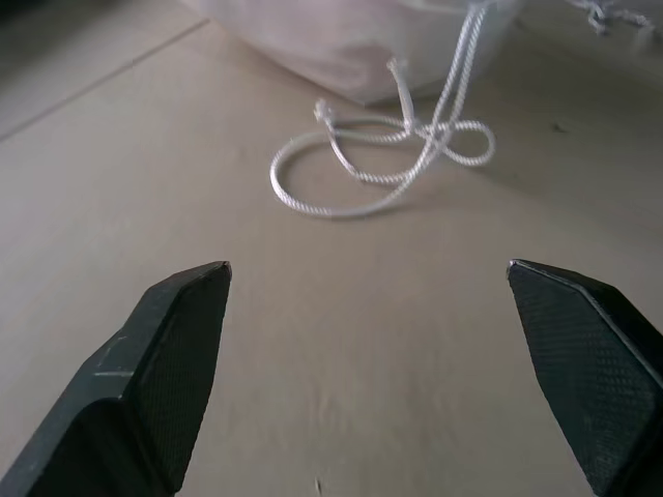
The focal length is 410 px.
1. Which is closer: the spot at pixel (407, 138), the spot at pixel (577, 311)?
Weighing the spot at pixel (407, 138) against the spot at pixel (577, 311) for camera distance, the nearer is the spot at pixel (577, 311).
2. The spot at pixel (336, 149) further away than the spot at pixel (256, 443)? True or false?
True
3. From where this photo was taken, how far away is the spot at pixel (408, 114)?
In camera coordinates, the spot at pixel (408, 114) has a depth of 18.8 centimetres.
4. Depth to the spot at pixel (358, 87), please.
Along the camera's viewing axis, the spot at pixel (358, 87) is 20.8 centimetres out.
